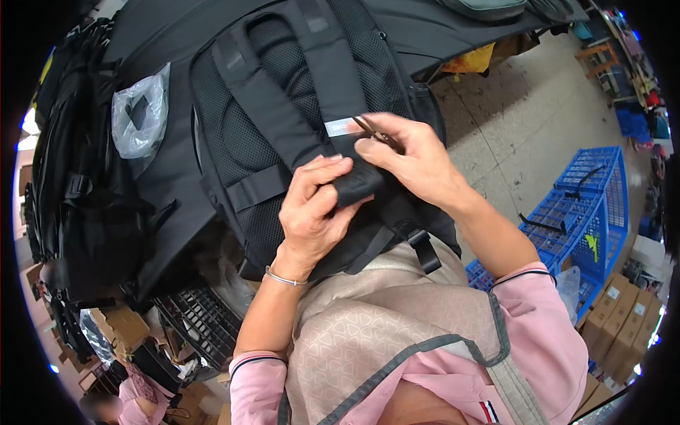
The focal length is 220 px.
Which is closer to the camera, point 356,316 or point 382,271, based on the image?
point 356,316

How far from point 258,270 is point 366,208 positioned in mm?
182

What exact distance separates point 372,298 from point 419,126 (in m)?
0.225

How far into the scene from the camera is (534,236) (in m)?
0.956

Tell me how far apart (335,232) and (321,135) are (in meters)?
0.137

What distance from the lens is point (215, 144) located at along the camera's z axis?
25.4 cm

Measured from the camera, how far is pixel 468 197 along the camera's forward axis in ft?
0.646

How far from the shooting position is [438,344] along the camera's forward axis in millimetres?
148

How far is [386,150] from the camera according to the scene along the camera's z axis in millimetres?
207

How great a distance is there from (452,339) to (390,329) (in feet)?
0.203

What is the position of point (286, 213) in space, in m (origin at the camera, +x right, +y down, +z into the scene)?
(-0.061, 0.005, 0.213)

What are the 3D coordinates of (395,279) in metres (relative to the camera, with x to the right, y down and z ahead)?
(0.074, 0.110, 0.324)

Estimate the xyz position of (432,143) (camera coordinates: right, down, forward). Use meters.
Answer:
(0.082, -0.064, 0.195)

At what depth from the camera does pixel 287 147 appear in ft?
0.838

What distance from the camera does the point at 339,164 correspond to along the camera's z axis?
218 millimetres

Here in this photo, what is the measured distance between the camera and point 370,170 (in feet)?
0.723

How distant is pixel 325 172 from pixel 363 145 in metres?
0.047

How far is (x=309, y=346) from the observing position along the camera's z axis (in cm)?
20.5

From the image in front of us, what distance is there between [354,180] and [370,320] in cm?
14.1
